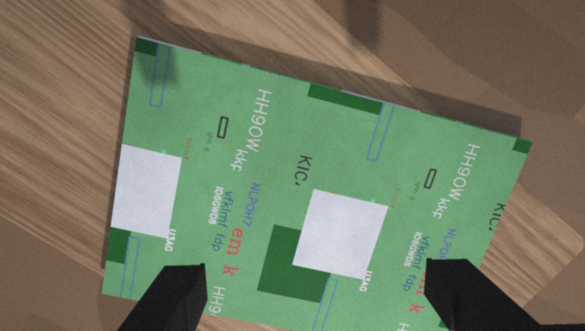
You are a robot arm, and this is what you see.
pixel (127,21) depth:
0.164 m
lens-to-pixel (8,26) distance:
0.163 m
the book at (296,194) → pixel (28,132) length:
0.153 m
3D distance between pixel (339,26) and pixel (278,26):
0.032 m
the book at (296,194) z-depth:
0.180 m
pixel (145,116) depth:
0.167 m
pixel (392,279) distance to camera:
0.195 m
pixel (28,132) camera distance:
0.176 m
